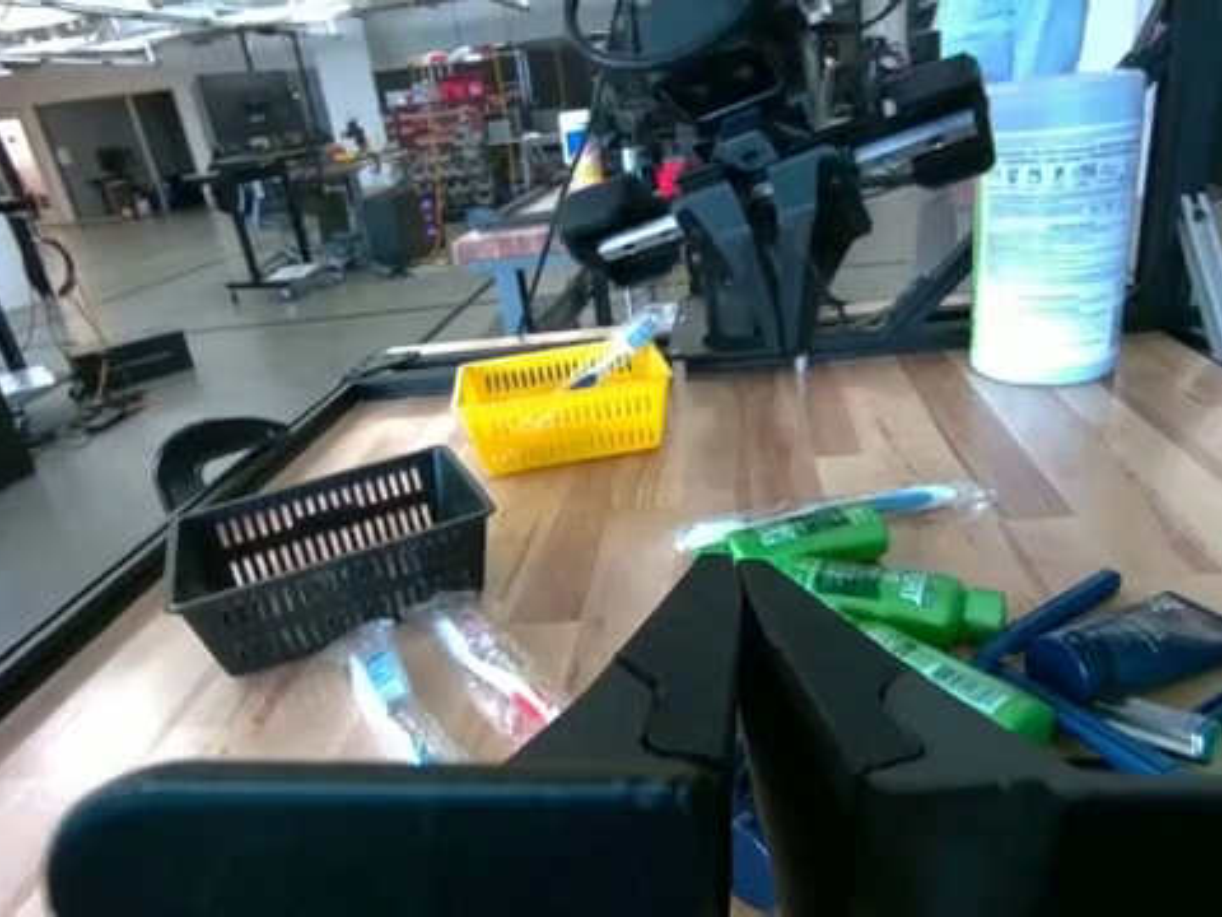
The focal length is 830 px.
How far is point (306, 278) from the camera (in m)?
5.042
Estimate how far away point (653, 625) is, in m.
0.083
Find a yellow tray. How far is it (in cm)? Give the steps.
Location: (563, 411)
Opposite edges: (461, 423), (669, 388)
Span in the image = √((669 − 461)² + (423 − 388)²) = 211 px
True span ≈ 14.5 cm
Distance = focal length × true span / span in the image = 830 × 14.5 / 211 = 57.0 cm
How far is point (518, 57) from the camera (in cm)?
429.5
